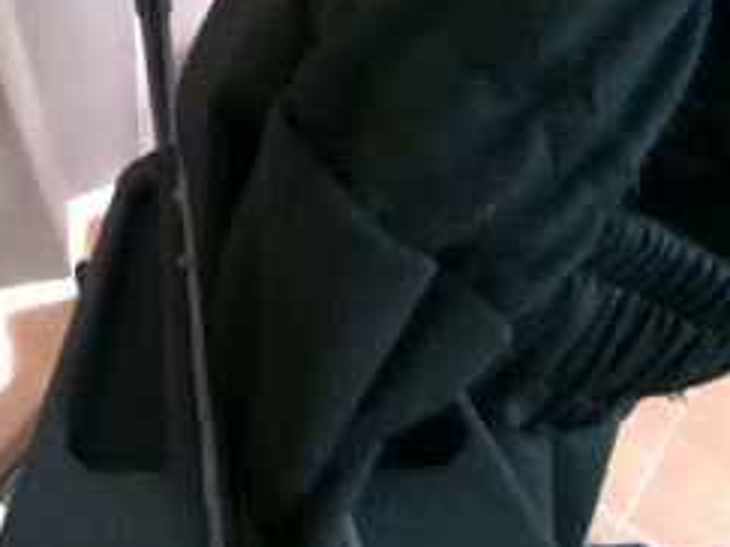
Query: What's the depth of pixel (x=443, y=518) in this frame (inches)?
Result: approx. 3.5 inches
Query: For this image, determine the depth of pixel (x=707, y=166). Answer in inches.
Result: approx. 8.2 inches
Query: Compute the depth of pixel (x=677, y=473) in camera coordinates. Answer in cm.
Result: approx. 135.5 centimetres
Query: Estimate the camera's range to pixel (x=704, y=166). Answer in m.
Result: approx. 0.208 metres
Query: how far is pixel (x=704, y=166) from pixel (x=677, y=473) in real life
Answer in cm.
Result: approx. 121.9 centimetres
